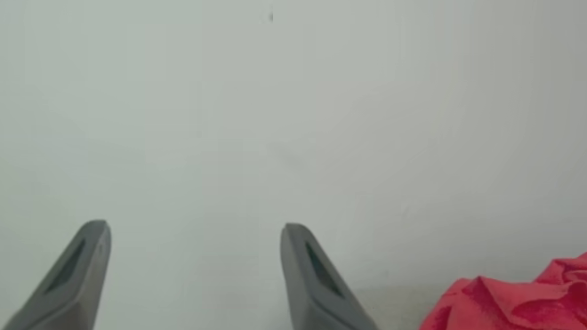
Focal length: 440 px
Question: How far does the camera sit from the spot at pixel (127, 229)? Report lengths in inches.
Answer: Around 22.3 in

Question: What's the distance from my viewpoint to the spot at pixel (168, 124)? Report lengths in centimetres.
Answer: Around 50.9 cm

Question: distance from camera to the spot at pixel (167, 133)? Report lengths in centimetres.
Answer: Around 51.5 cm

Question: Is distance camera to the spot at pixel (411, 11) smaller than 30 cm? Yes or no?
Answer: No

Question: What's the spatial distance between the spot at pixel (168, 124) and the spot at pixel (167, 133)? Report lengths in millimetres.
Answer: Around 13 mm

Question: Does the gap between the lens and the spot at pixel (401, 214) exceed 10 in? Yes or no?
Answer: Yes

